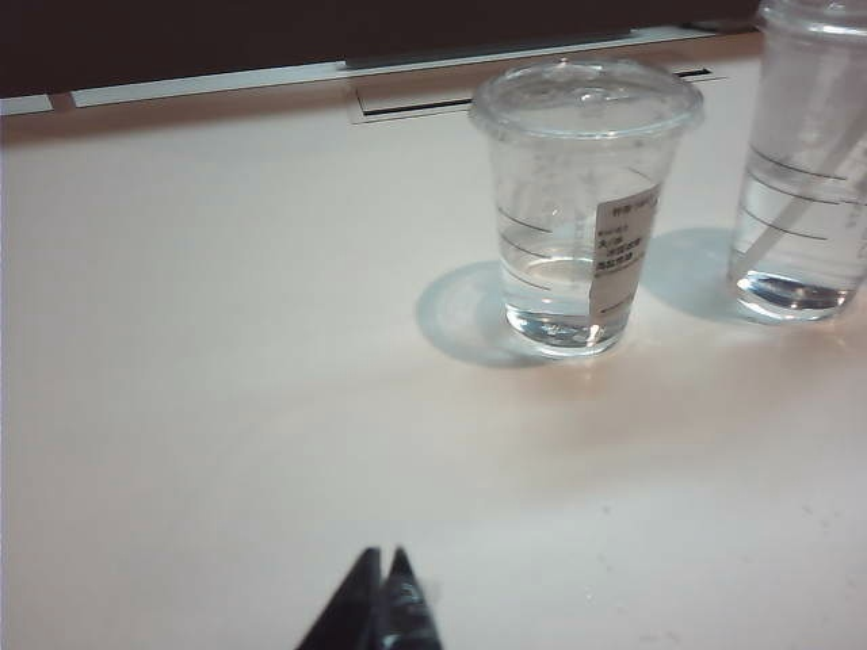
**Move the jaws to point at the large coffee cup at pixel x=812, y=163: how far each way? No need to be exact.**
Right by 171 mm, then up by 10 mm.

**Gripper needs to go left or right to reach the white label sticker at pixel x=622, y=255?**
Right.

**Quick one: lateral offset from the jaws to the straw at pixel x=813, y=190? No need to be exact.**
Right by 175 mm.

